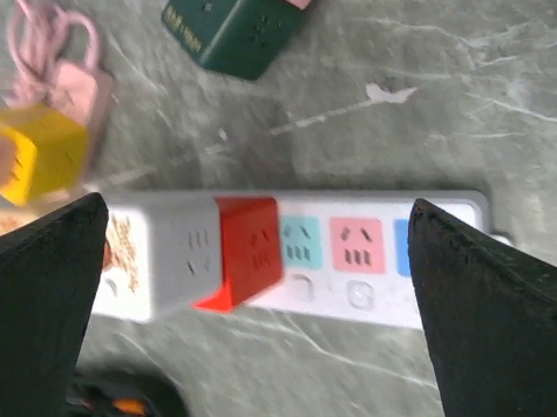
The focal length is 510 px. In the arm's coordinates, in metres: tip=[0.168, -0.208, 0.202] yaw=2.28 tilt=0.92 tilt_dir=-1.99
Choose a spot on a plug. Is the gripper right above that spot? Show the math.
Plug: pixel (232, 22)
Spot straight below the gripper: (422, 155)
Offset right in the image ≈ -0.086 m
Offset up in the image ≈ 0.075 m
Image right, in the arm's axes = (cos(yaw), sin(yaw)) = (cos(2.28), sin(2.28)) = (-0.651, 0.759)
Image up, in the arm's axes = (-sin(yaw), cos(yaw)) = (-0.759, -0.651)
Move = offset right · image right + offset up · image up = -0.086 · (-0.651, 0.759) + 0.075 · (-0.759, -0.651) = (-0.001, -0.114) m
Goal = tip + move = (0.168, -0.208) + (-0.001, -0.114) = (0.167, -0.322) m
Distance to move = √((-0.001)² + (-0.114)²) = 0.114 m
Lined up (within 0.02 m)? 0.114 ≥ 0.02, so no
